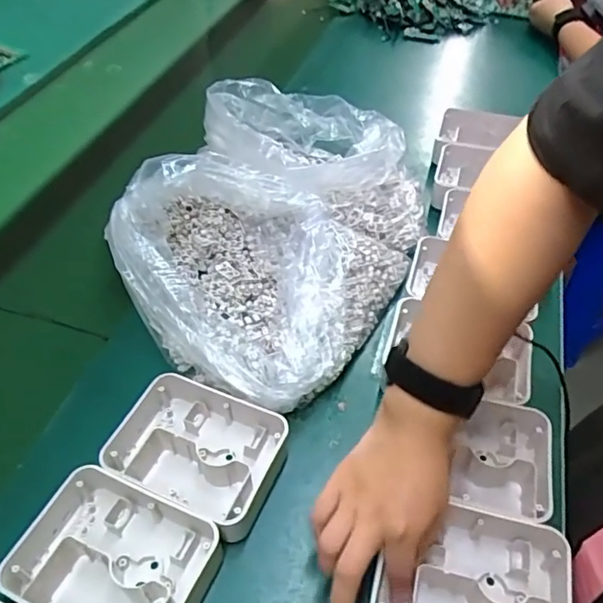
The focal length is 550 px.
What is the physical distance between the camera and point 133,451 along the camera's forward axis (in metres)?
0.463

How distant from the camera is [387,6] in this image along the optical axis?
40.51 inches

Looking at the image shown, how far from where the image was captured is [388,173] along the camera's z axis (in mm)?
637

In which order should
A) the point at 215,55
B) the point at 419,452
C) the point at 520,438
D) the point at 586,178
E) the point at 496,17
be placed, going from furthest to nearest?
the point at 496,17 > the point at 215,55 > the point at 520,438 > the point at 419,452 > the point at 586,178

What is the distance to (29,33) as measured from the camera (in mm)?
1165

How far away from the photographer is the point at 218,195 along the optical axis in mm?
599

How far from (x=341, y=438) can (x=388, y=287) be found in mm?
172

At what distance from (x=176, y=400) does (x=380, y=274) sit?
0.241 meters

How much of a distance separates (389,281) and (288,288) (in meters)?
0.112

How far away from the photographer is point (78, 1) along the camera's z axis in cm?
113.4

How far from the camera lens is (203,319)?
0.491m

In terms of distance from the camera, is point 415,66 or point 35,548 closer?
point 35,548

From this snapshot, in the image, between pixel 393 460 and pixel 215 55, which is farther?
pixel 215 55

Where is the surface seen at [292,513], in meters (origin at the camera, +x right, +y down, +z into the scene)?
(-0.007, 0.170, 0.440)

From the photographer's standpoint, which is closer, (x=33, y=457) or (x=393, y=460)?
(x=393, y=460)

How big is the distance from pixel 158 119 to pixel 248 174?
1.192 feet

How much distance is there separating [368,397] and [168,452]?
0.186m

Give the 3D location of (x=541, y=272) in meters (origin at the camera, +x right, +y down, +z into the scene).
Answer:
(0.148, -0.018, 0.337)

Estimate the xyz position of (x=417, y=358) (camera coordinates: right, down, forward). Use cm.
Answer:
(7.8, 3.8, 36.8)

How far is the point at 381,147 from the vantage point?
626mm

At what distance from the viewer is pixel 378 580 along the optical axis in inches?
14.30

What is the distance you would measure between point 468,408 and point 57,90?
2.937 feet

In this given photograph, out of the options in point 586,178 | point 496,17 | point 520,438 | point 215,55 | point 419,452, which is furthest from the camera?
point 496,17
